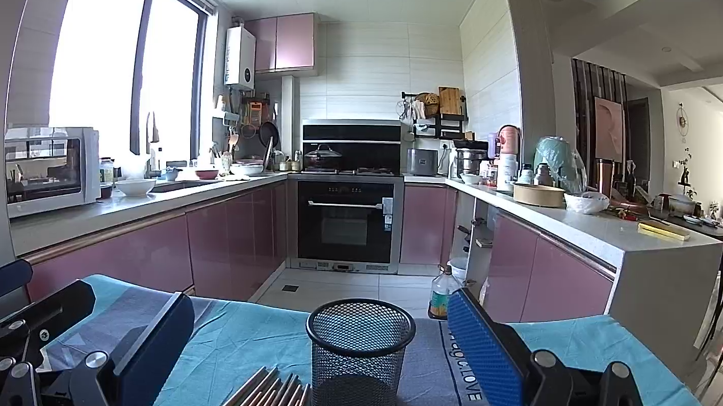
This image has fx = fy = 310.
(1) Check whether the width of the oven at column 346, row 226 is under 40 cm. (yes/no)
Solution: No
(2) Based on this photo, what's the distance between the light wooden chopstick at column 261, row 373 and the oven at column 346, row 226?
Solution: 221 cm
